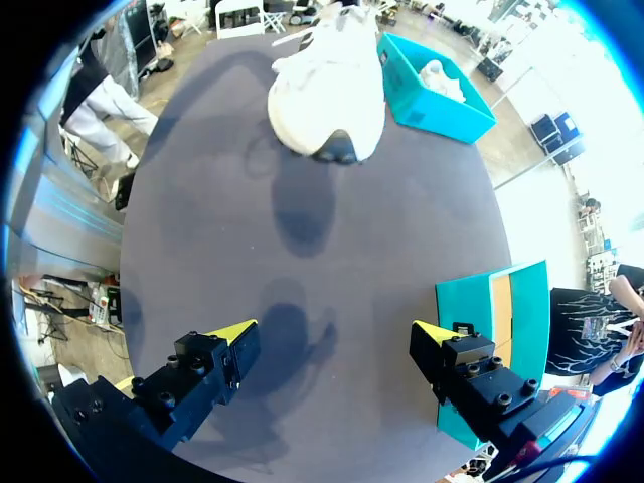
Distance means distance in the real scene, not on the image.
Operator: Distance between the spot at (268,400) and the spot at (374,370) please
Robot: About 19.7 cm, straight-line.
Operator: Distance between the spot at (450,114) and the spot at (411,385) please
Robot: About 64.6 cm, straight-line.
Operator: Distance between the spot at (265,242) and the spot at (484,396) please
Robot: About 34.5 cm, straight-line.
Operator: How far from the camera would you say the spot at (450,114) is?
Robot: It's 41.4 cm away.
